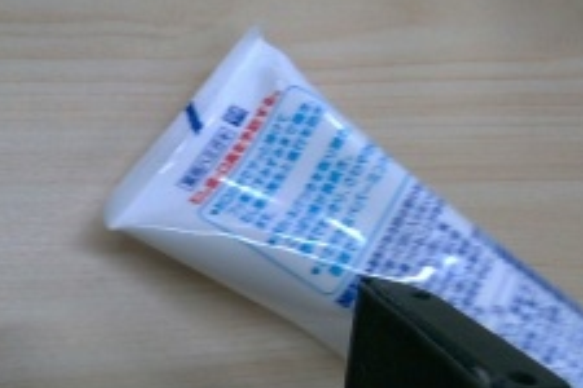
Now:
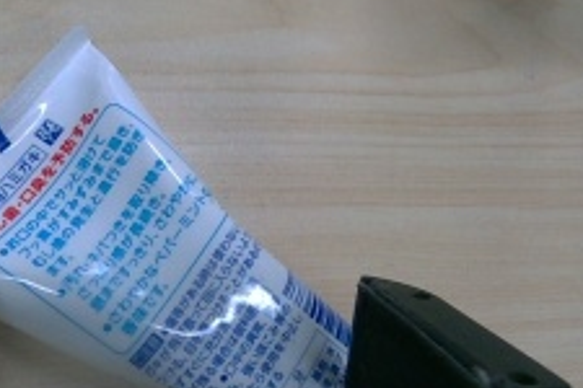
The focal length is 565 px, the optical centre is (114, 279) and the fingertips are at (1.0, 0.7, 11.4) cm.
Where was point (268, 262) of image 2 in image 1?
[452, 212]
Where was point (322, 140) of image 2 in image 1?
[463, 122]
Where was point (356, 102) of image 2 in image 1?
[490, 86]
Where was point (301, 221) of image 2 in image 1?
[453, 195]
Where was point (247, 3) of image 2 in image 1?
[380, 6]
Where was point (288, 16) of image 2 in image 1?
[418, 15]
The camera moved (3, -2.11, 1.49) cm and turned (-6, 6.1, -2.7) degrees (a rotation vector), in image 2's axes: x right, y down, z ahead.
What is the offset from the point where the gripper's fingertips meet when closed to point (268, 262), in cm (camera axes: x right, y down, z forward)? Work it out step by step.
Match in image 1: (452, 212)
Lens distortion: small
With the camera's turn undone = (452, 212) rotated by (6, -6.1, 2.7) degrees = (383, 171)
Parallax in x = 383 - 268 = 115 px
Pixels from centre = 383 - 114 = 269 px
Depth = (focal length × move right - pixels from centre × move ahead) / parallax = (565 × 3 - 269 × 1.49) / 115 = (1695 - 400.81) / 115 = 1294.19 / 115 = 11.3 cm
Right of the camera = (x - centre x) × depth / focal length = (268 - 114) × 11.3 / 565 = 3.1 cm
Down from the camera = (y - centre y) × depth / focal length = (262 - 279) × 11.3 / 565 = -0.3 cm
Offset = (right, down, depth) - fingertips = (3.1, -0.3, 11.3) - (1.0, 0.7, 11.4) = (2.1, -1.0, -0.1) cm
If I closed now, would that point be between the fingertips? maybe
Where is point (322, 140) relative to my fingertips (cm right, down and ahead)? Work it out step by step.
Match in image 1: (463, 122)
Lens distortion: small
With the camera's turn undone = (463, 122) rotated by (6, -6.1, 2.7) degrees = (402, 83)
Parallax in x = 402 - 322 = 80 px
Pixels from centre = 402 - 114 = 288 px
Depth = (focal length × move right - pixels from centre × move ahead) / parallax = (565 × 3 - 288 × 1.49) / 80 = (1695 - 429.12) / 80 = 1265.88 / 80 = 15.8 cm
Right of the camera = (x - centre x) × depth / focal length = (322 - 114) × 15.8 / 565 = 5.8 cm
Down from the camera = (y - centre y) × depth / focal length = (140 - 279) × 15.8 / 565 = -3.9 cm
Offset = (right, down, depth) - fingertips = (5.8, -3.9, 15.8) - (1.0, 0.7, 11.4) = (4.8, -4.6, 4.4) cm
If I closed now, would that point be between the fingertips? no
